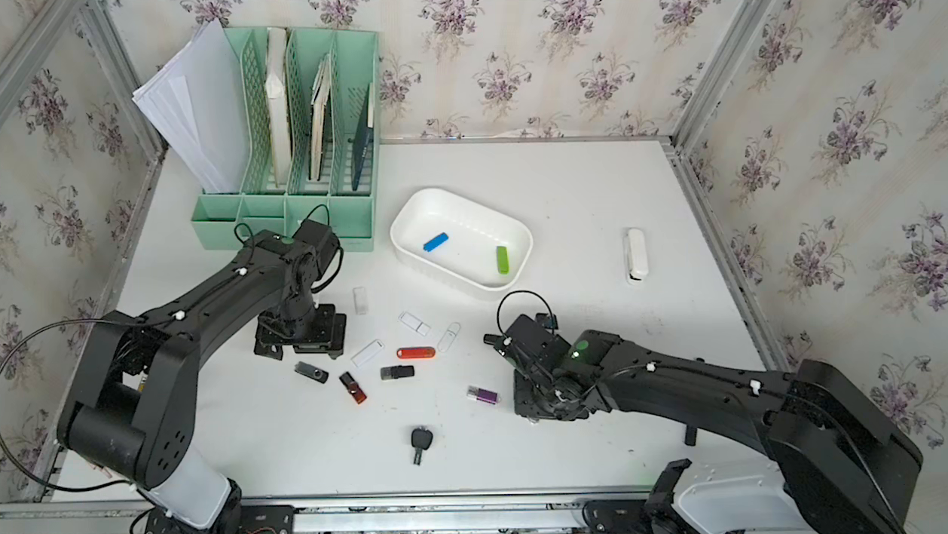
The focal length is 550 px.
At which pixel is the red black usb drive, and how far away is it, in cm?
(350, 383), 87.7 cm
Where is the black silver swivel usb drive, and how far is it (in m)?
(319, 375), 0.887 m
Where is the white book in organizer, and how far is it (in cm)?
(276, 84), 94.7 cm
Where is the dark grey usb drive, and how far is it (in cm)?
(393, 372), 89.7 cm
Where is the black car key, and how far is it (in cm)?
(420, 437), 80.1 cm
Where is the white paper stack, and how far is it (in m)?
(200, 99), 0.977 m
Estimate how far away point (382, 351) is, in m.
0.922
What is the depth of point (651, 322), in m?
0.959
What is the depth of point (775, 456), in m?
0.441
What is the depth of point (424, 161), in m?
1.229
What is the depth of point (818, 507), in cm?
44.0
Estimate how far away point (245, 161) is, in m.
1.086
